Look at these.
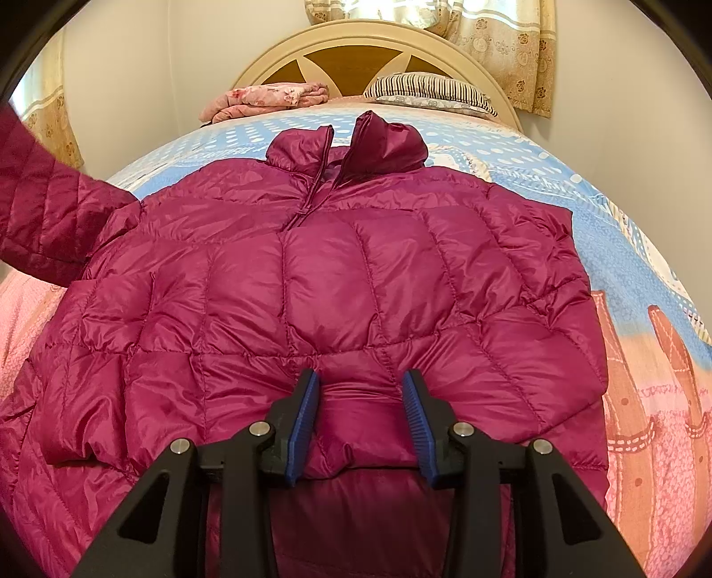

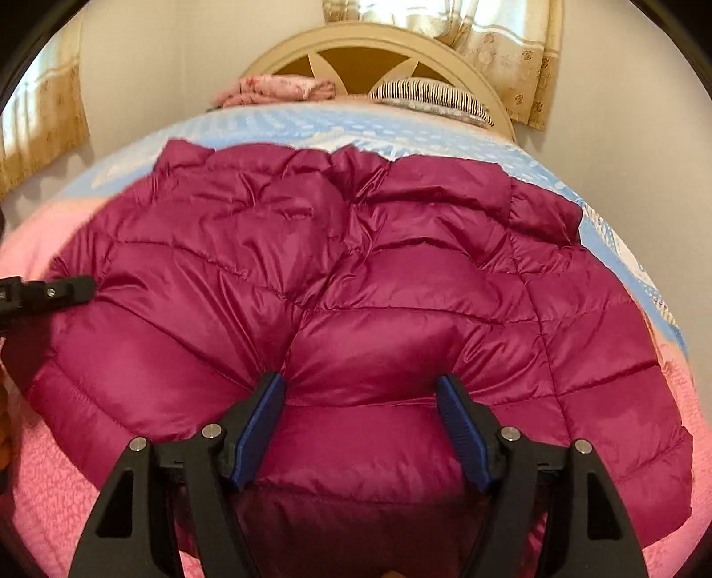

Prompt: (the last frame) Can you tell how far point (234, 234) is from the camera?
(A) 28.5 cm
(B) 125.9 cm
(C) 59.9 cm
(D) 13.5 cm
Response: D

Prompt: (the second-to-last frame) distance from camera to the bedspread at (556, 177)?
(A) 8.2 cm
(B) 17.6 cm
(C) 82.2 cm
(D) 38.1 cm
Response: D

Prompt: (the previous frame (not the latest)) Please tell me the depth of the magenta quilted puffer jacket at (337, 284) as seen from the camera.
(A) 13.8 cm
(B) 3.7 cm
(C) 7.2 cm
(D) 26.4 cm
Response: A

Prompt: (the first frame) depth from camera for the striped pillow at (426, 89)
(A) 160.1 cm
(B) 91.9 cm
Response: B

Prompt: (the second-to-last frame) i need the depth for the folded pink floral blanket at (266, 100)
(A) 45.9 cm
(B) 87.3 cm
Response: B

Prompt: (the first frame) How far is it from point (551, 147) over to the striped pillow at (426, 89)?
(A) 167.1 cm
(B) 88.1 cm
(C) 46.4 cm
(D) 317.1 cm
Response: B

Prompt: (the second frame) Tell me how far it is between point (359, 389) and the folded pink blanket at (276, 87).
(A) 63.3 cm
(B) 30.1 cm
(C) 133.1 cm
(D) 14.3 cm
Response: C

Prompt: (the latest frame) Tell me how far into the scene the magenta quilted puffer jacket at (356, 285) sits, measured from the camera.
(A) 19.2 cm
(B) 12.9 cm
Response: B

